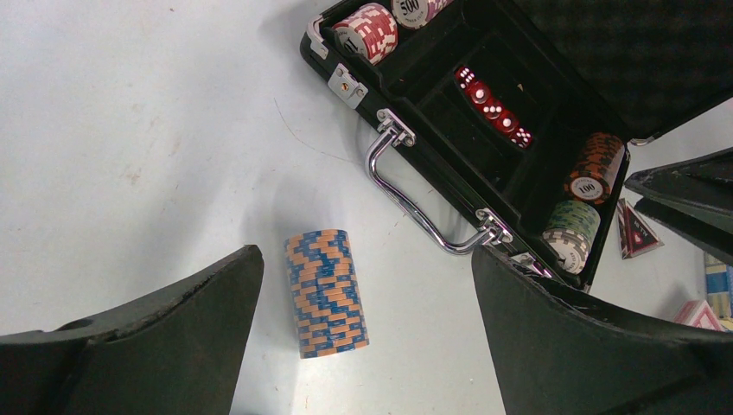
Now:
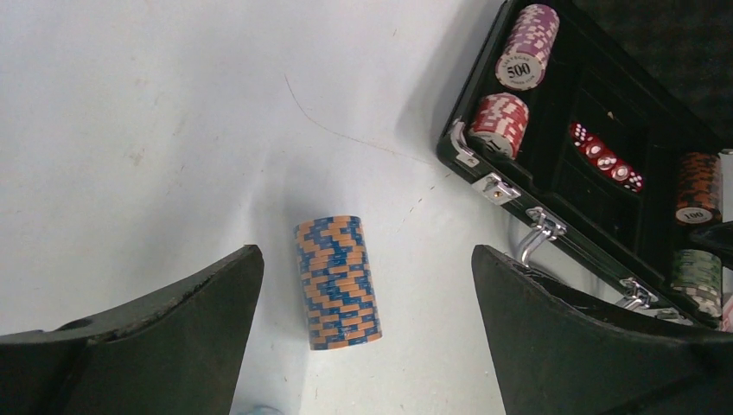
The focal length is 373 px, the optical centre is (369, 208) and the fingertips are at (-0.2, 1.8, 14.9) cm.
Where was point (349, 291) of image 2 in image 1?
[337, 301]
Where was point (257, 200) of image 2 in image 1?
[248, 216]
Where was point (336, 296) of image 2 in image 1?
[325, 305]
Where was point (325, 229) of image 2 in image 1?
[313, 242]
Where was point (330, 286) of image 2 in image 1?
[319, 296]
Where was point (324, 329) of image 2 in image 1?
[313, 338]
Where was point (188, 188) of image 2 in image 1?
[183, 205]
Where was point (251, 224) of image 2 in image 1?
[242, 239]
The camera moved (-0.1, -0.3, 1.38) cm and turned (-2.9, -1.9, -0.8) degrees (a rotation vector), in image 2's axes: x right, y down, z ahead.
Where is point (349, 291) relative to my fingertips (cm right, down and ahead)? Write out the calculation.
In image 1: (337, 301)
Lens distortion: small, but the shift is too small to rely on once the turn is undone
Depth by eye ≈ 18.8 cm
Right of the camera = (x - centre x) · depth / focal length = (349 - 369) · 18.8 / 373 = -1.0 cm
Down from the camera = (y - centre y) · depth / focal length = (291 - 208) · 18.8 / 373 = 4.2 cm
Offset = (right, down, depth) - fingertips = (-1.0, 4.2, 18.8) - (-0.2, 1.8, 14.9) = (-0.8, 2.4, 3.9) cm
Between the fingers? no
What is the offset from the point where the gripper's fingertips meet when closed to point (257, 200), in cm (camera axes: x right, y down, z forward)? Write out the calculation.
In image 1: (248, 216)
Lens distortion: small
With the camera's turn undone = (248, 216) rotated by (2.9, 1.9, 0.8) degrees = (262, 196)
Disparity in x = 262 - 257 = 5 px, too small to triangulate
Depth by eye ≈ 22.2 cm
Right of the camera = (x - centre x) · depth / focal length = (257 - 369) · 22.2 / 373 = -6.7 cm
Down from the camera = (y - centre y) · depth / focal length = (200 - 208) · 22.2 / 373 = -0.5 cm
Offset = (right, down, depth) - fingertips = (-6.7, -0.5, 22.2) - (-0.2, 1.8, 14.9) = (-6.5, -2.3, 7.3) cm
Between the fingers? no
